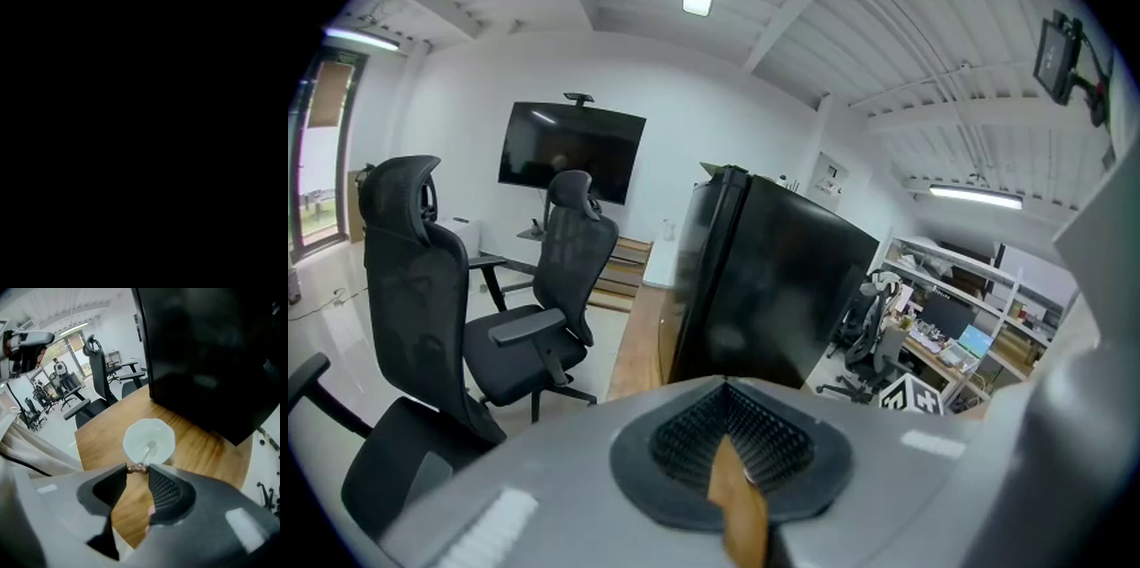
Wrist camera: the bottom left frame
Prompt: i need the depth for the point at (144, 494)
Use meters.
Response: approximately 0.172 meters

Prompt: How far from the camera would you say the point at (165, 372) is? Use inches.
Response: approximately 8.6 inches

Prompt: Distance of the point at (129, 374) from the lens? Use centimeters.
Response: approximately 66.7 centimeters

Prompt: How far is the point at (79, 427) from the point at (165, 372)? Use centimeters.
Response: approximately 97.8 centimeters

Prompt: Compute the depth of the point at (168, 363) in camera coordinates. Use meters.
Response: approximately 0.189 meters

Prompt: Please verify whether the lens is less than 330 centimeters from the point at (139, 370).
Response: yes

